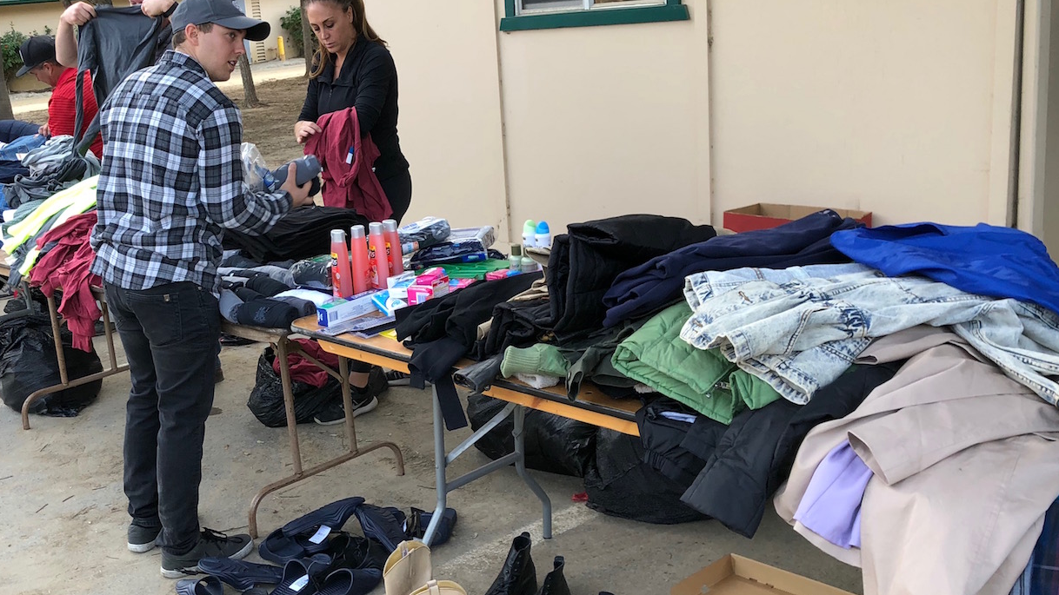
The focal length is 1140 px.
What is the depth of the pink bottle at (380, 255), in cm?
390.4
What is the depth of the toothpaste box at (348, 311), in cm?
372.1
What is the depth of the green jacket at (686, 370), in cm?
269.9
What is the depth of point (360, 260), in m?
3.88
